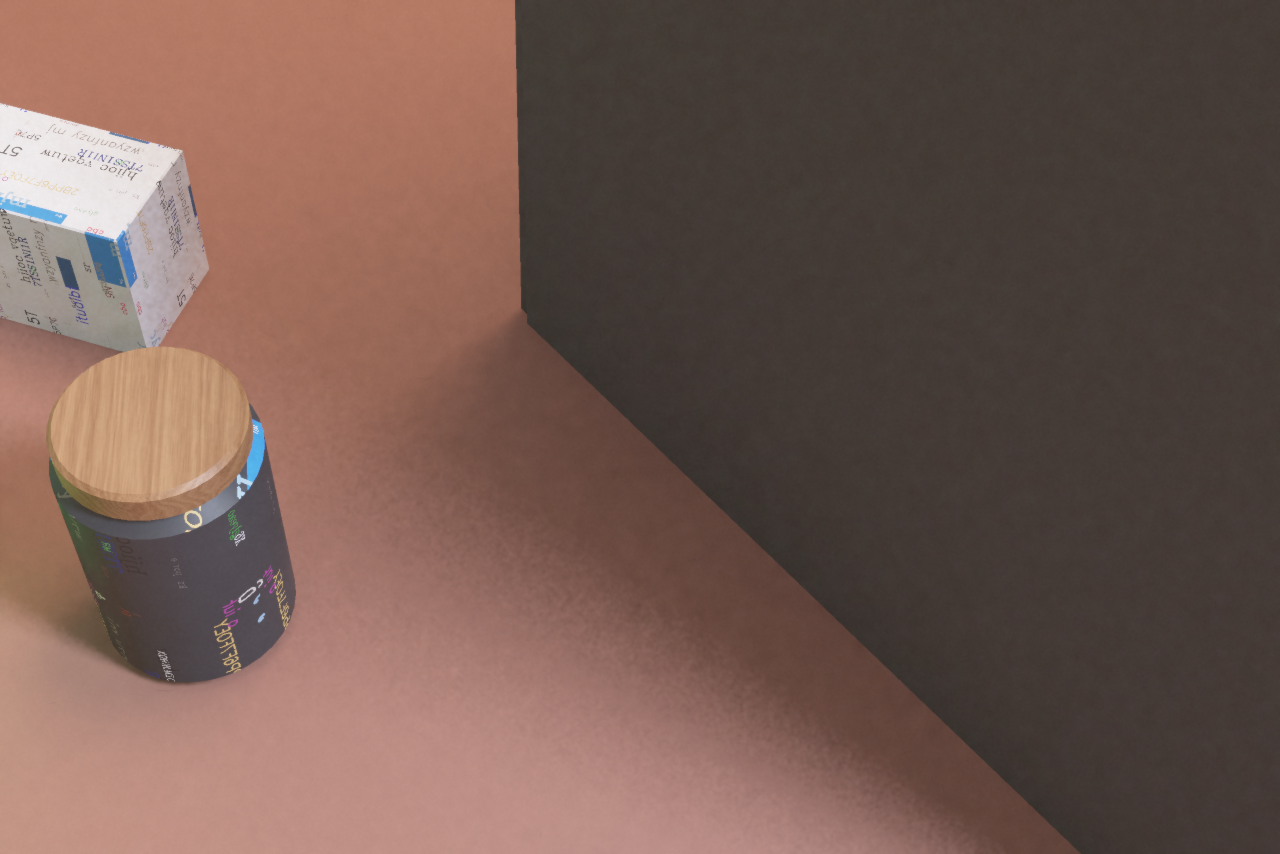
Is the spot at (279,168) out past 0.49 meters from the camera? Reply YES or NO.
YES.

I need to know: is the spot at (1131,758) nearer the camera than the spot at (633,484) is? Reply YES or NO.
YES.

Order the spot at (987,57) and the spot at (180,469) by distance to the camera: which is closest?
The spot at (987,57).

